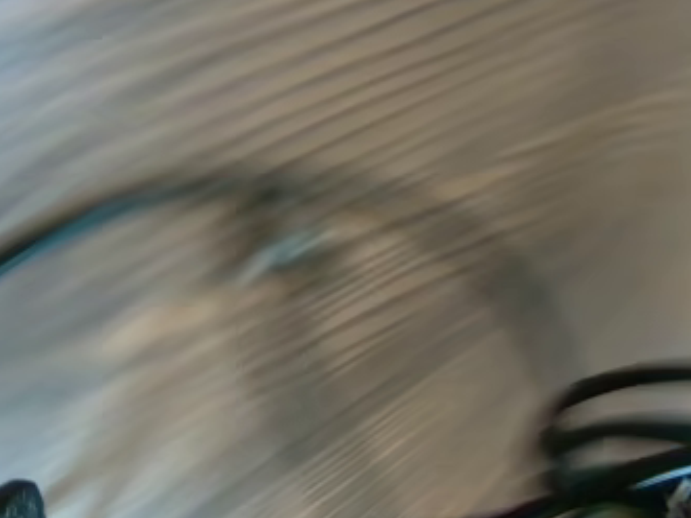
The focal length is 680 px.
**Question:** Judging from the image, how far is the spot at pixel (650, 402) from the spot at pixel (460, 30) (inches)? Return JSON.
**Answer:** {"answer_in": 14.3}

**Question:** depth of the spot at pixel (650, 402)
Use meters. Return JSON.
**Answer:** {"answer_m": 0.501}

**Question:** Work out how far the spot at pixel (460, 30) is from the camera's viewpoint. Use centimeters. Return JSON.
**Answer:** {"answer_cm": 25.7}

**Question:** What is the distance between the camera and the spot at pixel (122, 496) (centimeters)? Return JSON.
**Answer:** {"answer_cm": 19.6}

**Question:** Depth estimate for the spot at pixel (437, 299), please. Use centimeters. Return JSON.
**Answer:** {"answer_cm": 28.2}

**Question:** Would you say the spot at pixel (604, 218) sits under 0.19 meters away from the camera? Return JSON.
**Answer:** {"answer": false}

